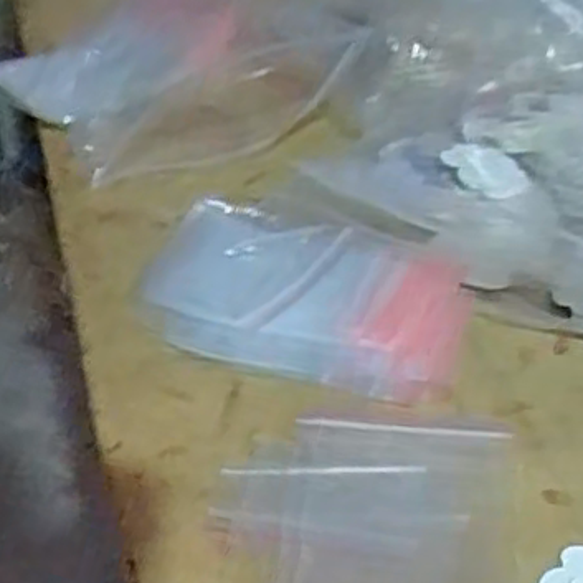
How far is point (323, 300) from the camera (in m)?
0.418
